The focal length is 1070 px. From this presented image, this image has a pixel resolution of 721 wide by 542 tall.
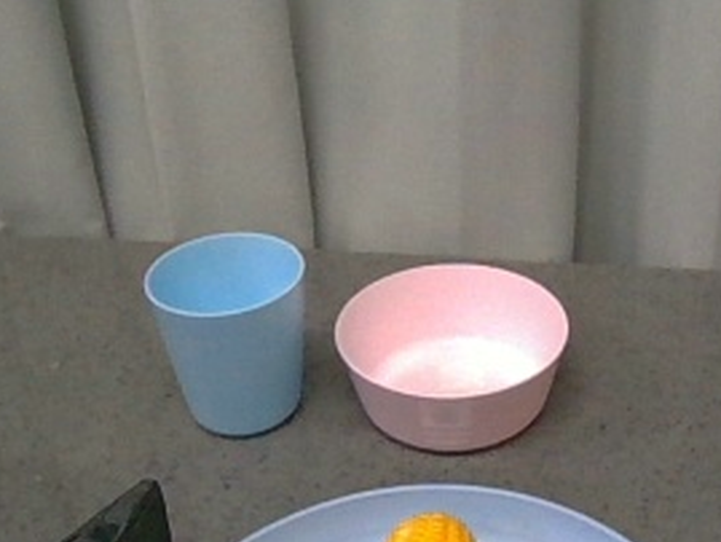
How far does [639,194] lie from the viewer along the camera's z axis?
2.238 ft

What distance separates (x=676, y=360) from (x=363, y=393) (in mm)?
183

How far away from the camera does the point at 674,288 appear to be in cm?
65.9

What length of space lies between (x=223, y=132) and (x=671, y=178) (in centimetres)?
28.7

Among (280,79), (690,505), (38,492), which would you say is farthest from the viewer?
(280,79)

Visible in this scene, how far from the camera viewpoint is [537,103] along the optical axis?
65.1cm

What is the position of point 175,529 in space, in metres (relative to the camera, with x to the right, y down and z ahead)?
(-0.084, 0.121, 0.512)

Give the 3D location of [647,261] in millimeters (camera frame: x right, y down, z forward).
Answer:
(193, -6, 702)

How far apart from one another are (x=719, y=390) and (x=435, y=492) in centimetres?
19.1

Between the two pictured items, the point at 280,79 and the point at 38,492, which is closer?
the point at 38,492

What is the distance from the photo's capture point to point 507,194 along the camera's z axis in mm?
683

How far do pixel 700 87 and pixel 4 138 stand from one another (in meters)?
0.447

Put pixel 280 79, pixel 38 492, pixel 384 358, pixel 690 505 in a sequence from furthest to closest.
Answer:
1. pixel 280 79
2. pixel 384 358
3. pixel 38 492
4. pixel 690 505

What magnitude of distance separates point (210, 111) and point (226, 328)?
0.215 m

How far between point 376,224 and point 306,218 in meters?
0.048

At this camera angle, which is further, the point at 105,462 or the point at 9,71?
the point at 9,71

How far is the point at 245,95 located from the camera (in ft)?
2.229

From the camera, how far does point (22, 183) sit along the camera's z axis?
0.752 m

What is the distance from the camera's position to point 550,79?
64.5cm

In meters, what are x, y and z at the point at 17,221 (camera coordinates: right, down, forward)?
(-0.234, -0.034, 0.773)

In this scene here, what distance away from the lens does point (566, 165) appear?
2.221ft

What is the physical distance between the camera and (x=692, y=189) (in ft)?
2.167

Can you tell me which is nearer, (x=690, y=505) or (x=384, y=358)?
(x=690, y=505)
